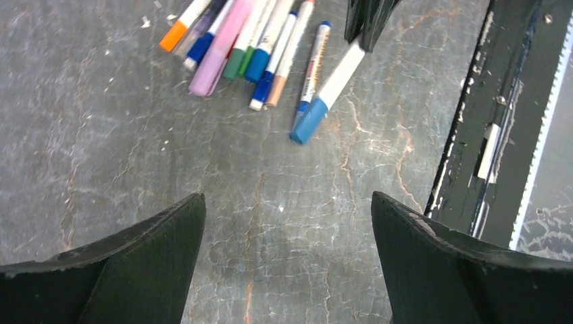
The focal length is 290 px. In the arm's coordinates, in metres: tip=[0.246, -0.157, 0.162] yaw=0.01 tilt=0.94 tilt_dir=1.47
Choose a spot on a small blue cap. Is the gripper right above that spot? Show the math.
Small blue cap: at (197, 50)
Where the gripper would land: (266, 188)
Error right in the picture ≈ -0.067 m
Error up in the picture ≈ 0.133 m
Picture right, in the arm's axes = (cos(yaw), sin(yaw)) = (cos(0.01), sin(0.01)) = (1.000, 0.010)
Picture up, in the arm's axes = (-sin(yaw), cos(yaw)) = (-0.010, 1.000)
Move = error right × picture right + error up × picture up = -0.067 × (1.000, 0.010) + 0.133 × (-0.010, 1.000) = (-0.068, 0.132) m
New position = tip + move = (0.246, -0.157) + (-0.068, 0.132) = (0.178, -0.025) m
Length of the move = √((-0.068)² + 0.132²) = 0.148 m
Lined up (within 0.02 m)? 0.148 ≥ 0.02, so no
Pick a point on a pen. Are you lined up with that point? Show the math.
Pen: at (329, 92)
Where the gripper would land: (266, 188)
Error right in the picture ≈ 0.031 m
Error up in the picture ≈ 0.063 m
Picture right, in the arm's axes = (cos(yaw), sin(yaw)) = (cos(0.01), sin(0.01)) = (1.000, 0.010)
Picture up, in the arm's axes = (-sin(yaw), cos(yaw)) = (-0.010, 1.000)
Move = error right × picture right + error up × picture up = 0.031 × (1.000, 0.010) + 0.063 × (-0.010, 1.000) = (0.030, 0.063) m
New position = tip + move = (0.246, -0.157) + (0.030, 0.063) = (0.276, -0.094) m
Length of the move = √(0.030² + 0.063²) = 0.070 m
Lined up (within 0.02 m)? 0.070 ≥ 0.02, so no
